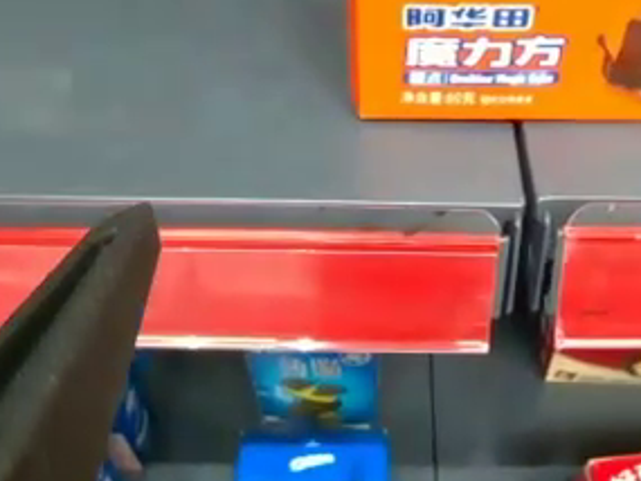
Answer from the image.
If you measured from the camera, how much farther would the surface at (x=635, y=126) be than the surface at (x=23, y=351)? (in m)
0.150 meters.
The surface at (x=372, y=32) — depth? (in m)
0.225 meters.
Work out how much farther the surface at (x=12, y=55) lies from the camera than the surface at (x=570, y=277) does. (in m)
0.062 meters.
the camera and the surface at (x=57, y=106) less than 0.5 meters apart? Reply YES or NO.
YES.
